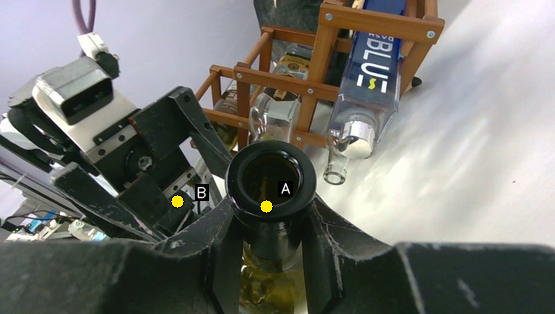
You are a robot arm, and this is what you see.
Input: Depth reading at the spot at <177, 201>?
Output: 312 millimeters
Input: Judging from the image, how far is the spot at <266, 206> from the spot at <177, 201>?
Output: 250 millimeters
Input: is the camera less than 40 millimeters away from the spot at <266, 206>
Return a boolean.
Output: false
